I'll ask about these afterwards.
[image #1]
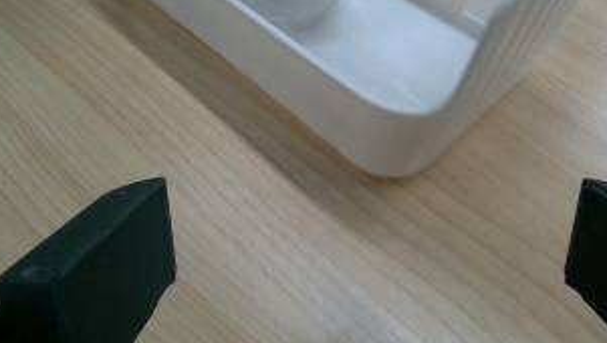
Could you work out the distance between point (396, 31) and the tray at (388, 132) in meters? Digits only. 0.112
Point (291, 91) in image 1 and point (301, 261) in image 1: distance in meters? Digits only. 0.067
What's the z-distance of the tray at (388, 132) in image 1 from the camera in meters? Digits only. 0.149
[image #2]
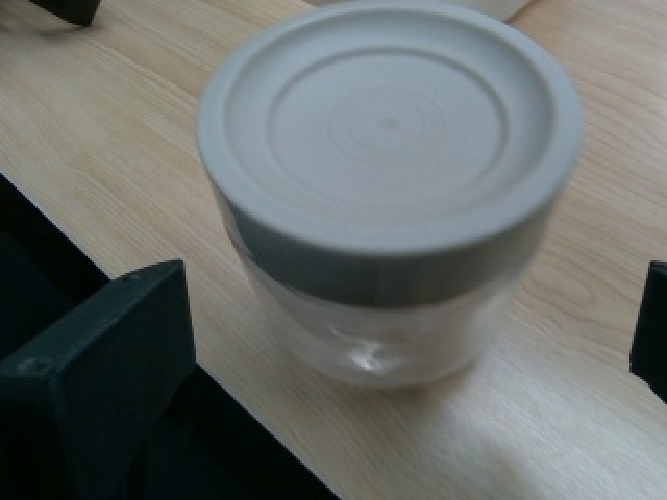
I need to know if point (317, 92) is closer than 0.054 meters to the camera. No.
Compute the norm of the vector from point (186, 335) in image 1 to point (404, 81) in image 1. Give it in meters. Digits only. 0.150
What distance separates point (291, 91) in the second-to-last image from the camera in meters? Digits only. 0.177
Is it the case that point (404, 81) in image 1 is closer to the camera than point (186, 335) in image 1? No.
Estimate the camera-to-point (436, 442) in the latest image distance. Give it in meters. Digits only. 0.136
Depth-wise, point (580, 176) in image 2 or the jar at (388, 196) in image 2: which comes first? jar at (388, 196) in image 2
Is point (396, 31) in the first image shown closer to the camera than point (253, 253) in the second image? No.
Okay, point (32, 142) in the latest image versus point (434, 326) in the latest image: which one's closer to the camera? point (434, 326) in the latest image
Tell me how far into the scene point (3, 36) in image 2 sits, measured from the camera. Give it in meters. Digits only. 0.287
